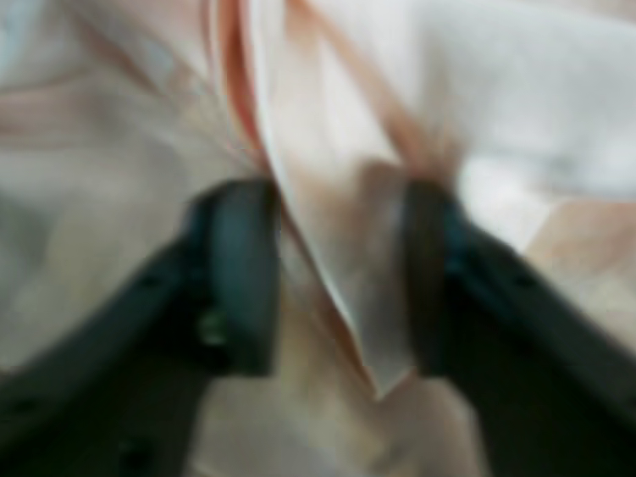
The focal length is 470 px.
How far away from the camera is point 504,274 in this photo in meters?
0.081

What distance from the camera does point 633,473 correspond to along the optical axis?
50 mm

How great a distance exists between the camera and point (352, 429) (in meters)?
0.137

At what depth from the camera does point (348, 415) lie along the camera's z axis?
137 millimetres

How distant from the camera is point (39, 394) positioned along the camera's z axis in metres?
0.060

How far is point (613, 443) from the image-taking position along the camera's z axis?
0.053 metres

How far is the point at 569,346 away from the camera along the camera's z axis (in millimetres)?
64

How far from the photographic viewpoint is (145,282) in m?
0.085
